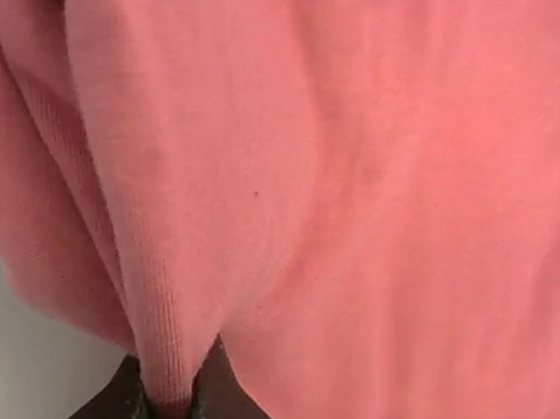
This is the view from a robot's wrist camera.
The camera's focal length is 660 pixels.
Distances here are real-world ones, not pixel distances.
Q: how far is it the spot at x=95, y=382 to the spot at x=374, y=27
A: 13 cm
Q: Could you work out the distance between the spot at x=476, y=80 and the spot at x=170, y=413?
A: 17 cm
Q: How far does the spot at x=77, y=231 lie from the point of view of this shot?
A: 14 cm
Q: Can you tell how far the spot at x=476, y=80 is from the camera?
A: 23 cm
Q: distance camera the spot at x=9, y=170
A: 14 cm
